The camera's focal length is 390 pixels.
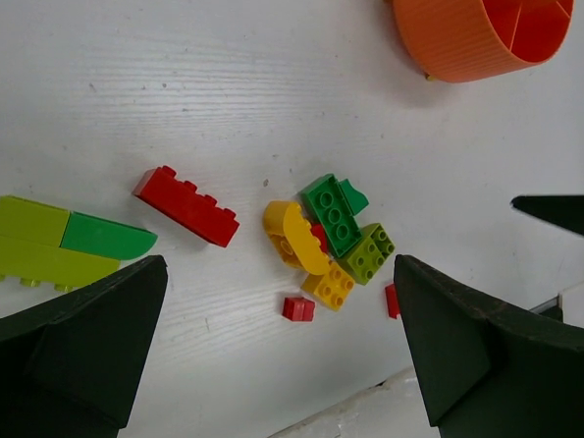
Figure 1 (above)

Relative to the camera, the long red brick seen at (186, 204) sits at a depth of twenty-four centimetres.
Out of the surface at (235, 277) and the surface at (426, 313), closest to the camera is the surface at (426, 313).
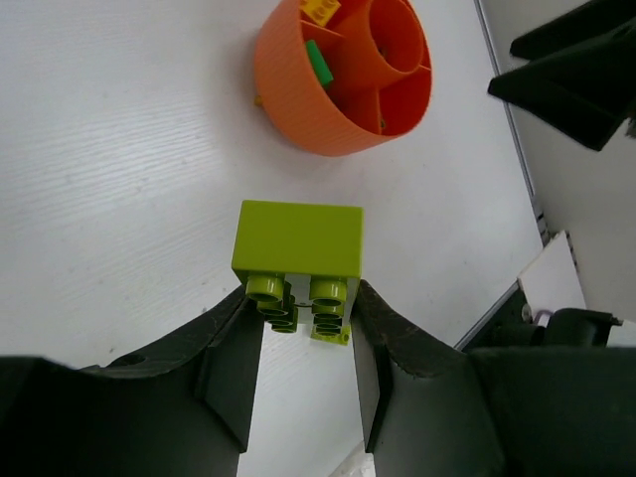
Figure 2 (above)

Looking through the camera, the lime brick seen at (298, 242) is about nine centimetres away.
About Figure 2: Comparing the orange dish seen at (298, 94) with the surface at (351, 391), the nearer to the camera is the orange dish seen at (298, 94).
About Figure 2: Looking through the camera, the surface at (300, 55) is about twenty-seven centimetres away.
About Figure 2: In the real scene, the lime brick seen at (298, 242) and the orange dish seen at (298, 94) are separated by twenty-three centimetres, point to point.
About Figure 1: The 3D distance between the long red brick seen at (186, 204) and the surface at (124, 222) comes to five centimetres.
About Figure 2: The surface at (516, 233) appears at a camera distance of sixty-two centimetres.
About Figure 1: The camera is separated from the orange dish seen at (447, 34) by thirty centimetres.
